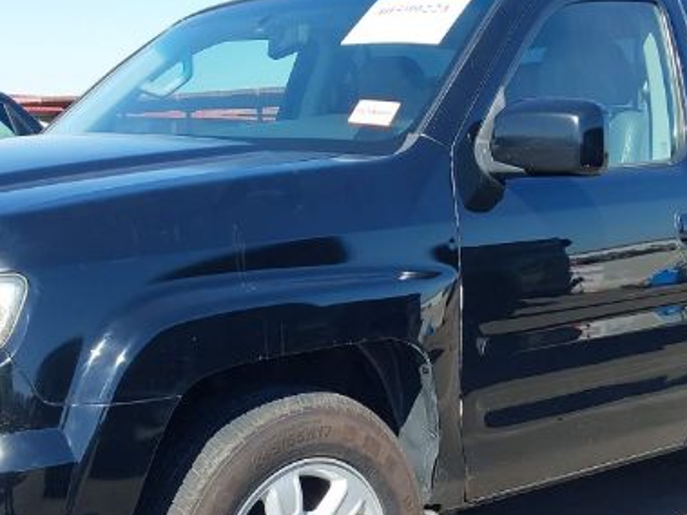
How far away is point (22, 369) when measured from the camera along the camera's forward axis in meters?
2.36

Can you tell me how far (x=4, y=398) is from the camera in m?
2.35

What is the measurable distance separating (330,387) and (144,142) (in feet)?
2.83

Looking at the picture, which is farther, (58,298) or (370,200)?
(370,200)

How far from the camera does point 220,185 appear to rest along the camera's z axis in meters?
2.72

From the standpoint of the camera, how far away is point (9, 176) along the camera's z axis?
9.13ft

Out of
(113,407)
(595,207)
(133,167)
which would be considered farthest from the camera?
(595,207)

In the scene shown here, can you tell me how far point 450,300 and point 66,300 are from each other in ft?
3.35

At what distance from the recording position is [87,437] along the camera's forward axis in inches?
94.2

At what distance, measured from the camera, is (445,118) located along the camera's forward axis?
3.19 metres

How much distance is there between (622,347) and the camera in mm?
3501

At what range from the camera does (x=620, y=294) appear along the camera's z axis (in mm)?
3472

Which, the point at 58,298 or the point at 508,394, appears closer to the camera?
the point at 58,298

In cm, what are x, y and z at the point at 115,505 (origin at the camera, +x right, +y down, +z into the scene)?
(-46, 50, 244)

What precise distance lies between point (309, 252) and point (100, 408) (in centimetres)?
64

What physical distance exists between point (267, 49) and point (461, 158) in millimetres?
959

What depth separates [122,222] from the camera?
8.34ft

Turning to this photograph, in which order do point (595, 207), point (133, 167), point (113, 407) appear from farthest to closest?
1. point (595, 207)
2. point (133, 167)
3. point (113, 407)

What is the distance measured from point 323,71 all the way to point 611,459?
1.42 metres

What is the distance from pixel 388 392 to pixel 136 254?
2.71 feet

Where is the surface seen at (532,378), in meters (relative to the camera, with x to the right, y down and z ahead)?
(0.50, 0.32, 3.27)

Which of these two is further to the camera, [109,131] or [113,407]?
[109,131]

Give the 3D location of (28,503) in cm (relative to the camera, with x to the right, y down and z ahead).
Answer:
(-61, 47, 233)
